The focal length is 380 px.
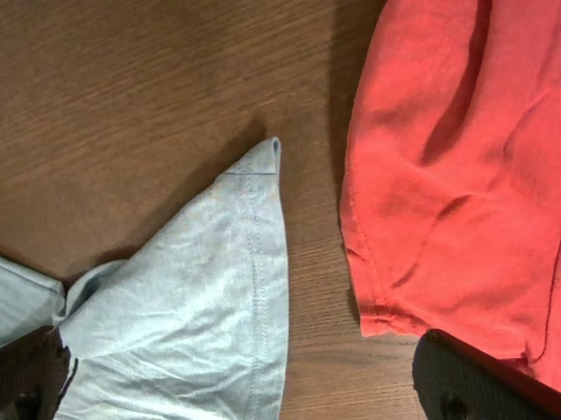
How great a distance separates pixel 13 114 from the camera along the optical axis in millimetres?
216

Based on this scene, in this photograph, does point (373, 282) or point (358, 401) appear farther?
point (358, 401)

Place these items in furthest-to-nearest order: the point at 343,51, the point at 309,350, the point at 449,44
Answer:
the point at 309,350 → the point at 343,51 → the point at 449,44

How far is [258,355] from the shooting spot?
0.25m

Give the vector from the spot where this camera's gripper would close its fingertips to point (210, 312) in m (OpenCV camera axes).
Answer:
(-0.034, 0.031, 0.146)

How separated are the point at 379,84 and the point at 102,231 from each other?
183mm

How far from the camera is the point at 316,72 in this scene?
194mm

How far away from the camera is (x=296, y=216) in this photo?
0.22 meters

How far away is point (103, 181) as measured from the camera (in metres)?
0.22

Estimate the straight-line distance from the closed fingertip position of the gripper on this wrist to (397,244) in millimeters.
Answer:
125

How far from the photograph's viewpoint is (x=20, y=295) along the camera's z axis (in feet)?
0.83

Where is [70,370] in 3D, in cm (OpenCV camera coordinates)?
(-15.3, 11.8, 26.2)

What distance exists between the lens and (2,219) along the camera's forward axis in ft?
0.78

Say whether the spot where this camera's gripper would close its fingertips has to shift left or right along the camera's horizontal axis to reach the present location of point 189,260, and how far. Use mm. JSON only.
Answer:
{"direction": "left", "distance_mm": 45}

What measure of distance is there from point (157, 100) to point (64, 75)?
5.8 cm

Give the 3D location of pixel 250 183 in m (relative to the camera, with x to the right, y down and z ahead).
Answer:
(-0.017, -0.014, 0.207)

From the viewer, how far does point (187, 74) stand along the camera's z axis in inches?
7.87

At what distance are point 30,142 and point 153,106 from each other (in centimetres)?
8.7

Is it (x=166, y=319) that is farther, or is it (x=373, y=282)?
(x=166, y=319)

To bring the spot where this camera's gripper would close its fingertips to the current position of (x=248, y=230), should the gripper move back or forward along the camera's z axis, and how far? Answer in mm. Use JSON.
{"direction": "forward", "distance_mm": 125}

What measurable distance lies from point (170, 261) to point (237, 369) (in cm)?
8.7

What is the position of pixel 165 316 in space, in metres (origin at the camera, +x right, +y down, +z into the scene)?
(-0.076, 0.070, 0.242)

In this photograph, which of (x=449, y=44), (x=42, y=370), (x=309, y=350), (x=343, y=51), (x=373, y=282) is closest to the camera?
(x=42, y=370)

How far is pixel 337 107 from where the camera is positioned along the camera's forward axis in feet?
0.65

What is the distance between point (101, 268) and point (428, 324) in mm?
200

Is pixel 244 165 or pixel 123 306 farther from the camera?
pixel 123 306

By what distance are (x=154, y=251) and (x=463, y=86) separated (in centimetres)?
17.9
